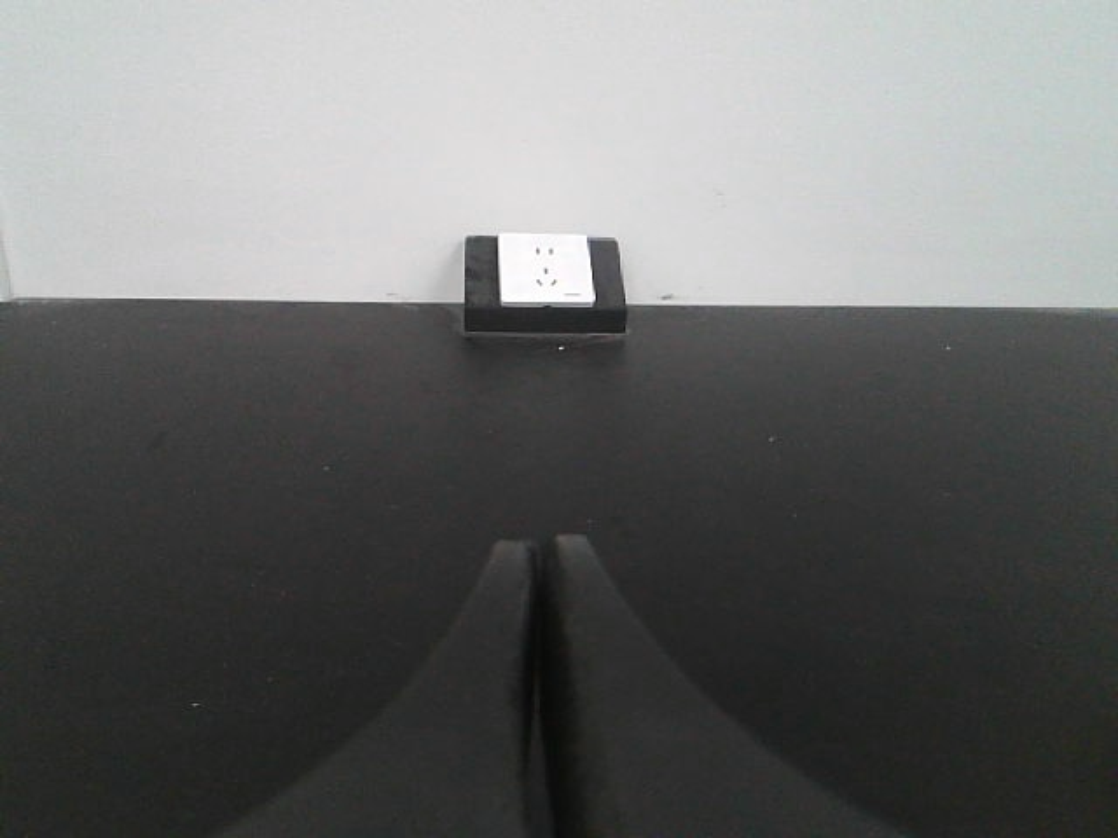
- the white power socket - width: 8.5cm
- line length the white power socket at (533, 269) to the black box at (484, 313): 6.4cm
